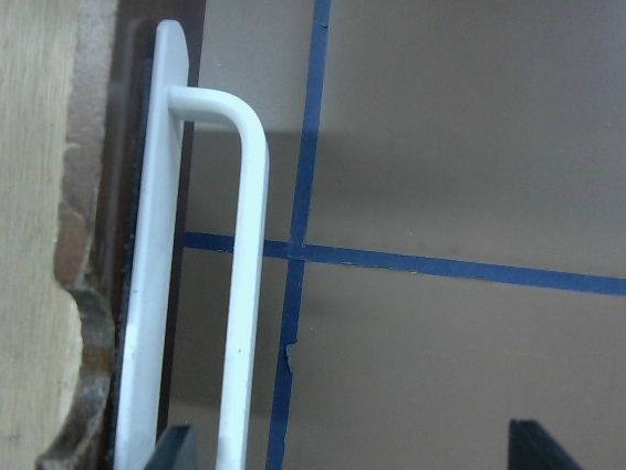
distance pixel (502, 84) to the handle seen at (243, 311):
236 mm.
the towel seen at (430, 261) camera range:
Towel not visible.
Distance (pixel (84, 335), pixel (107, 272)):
19 mm.
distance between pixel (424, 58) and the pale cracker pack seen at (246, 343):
Pale cracker pack not visible.
